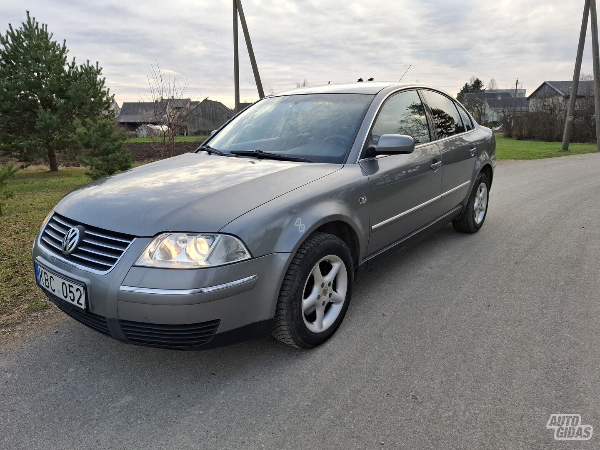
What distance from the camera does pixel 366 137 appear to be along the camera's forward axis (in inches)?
121

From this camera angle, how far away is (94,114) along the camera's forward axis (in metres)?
17.0

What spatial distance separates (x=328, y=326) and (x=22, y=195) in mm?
10680

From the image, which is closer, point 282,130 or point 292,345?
point 292,345

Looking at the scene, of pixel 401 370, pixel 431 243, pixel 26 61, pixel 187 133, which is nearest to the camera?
pixel 401 370

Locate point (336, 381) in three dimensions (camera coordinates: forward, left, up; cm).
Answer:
(232, -21, -88)

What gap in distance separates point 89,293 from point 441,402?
189 cm

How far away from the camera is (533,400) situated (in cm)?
213

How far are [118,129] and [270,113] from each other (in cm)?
1383

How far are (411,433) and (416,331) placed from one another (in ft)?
3.25

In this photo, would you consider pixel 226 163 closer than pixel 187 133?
Yes

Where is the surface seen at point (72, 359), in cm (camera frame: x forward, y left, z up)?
(259, 143, -85)

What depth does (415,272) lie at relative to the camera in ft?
12.8

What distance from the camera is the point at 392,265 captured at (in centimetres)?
411

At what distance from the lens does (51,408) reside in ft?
7.07

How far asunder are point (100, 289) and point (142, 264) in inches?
10.2

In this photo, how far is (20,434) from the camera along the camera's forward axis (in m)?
1.98

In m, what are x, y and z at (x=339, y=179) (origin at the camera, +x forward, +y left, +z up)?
(2.73, -0.26, 0.30)

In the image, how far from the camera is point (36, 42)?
51.3 ft

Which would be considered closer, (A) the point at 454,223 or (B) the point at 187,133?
(A) the point at 454,223

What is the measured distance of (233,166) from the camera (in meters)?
2.91

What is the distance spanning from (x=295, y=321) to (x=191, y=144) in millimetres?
26508

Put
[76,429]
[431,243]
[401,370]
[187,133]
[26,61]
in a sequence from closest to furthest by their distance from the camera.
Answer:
[76,429]
[401,370]
[431,243]
[26,61]
[187,133]
